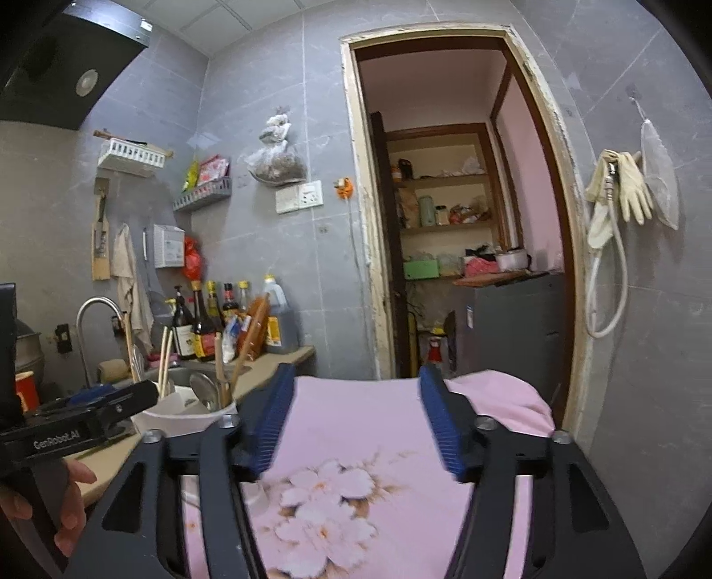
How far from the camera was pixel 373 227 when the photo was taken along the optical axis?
834mm

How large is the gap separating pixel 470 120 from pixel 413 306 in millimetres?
1619

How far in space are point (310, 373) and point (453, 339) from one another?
1087 mm

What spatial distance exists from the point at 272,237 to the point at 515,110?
5.101 feet

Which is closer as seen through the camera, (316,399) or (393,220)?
(316,399)

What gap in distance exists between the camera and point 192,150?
0.976m

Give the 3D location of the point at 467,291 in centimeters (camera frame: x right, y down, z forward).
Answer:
(53.6, -3.1, 121.1)

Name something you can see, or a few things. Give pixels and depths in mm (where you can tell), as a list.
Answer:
- cloth (356, 445): 333 mm
- holder (187, 409)

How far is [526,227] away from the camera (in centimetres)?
151.3

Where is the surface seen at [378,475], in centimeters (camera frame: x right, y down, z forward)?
(2.9, 20.4, 26.6)

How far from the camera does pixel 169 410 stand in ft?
0.828

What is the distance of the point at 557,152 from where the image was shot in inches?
25.54

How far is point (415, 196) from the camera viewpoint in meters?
2.031

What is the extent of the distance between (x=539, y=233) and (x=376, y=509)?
5.381 ft

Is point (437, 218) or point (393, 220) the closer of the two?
point (393, 220)

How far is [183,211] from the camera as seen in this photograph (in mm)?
949

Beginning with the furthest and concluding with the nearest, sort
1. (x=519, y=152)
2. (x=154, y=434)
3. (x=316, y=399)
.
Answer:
(x=519, y=152) → (x=316, y=399) → (x=154, y=434)

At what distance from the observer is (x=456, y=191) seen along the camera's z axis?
1.964 m
